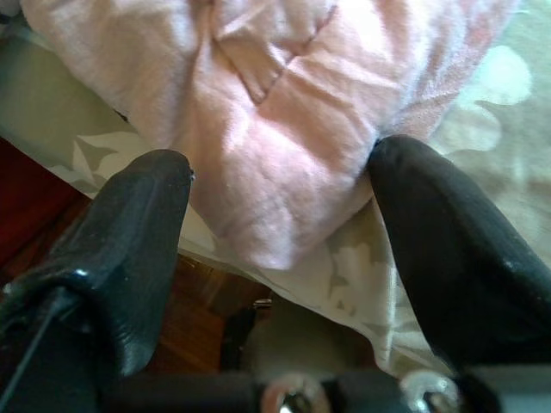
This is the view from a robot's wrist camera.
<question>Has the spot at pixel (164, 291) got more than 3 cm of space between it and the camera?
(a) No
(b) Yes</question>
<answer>(b) Yes</answer>
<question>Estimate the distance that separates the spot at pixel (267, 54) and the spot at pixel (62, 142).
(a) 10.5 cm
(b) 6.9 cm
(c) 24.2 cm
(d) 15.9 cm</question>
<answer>(a) 10.5 cm</answer>
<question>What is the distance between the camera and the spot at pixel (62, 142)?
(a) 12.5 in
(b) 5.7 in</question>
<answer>(b) 5.7 in</answer>
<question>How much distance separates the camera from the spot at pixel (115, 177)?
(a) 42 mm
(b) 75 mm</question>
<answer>(b) 75 mm</answer>
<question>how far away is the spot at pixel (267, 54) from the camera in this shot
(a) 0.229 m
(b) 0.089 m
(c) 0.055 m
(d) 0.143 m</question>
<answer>(b) 0.089 m</answer>
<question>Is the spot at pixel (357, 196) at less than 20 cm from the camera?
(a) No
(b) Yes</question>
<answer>(b) Yes</answer>
